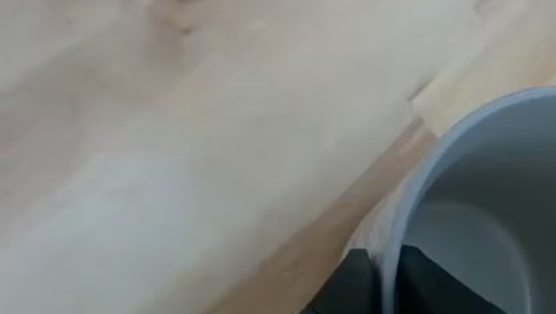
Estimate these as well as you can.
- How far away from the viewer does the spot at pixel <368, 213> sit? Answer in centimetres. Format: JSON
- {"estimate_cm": 19}
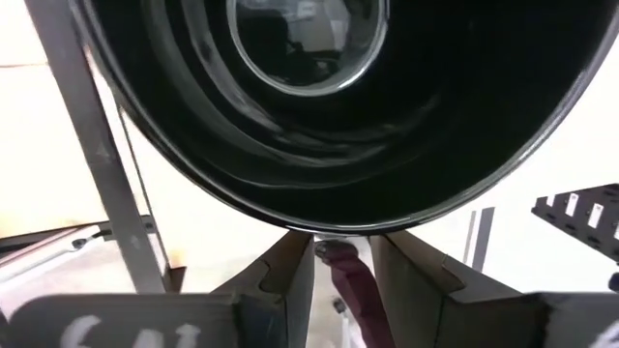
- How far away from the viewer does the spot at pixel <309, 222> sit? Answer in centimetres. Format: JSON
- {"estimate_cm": 8}
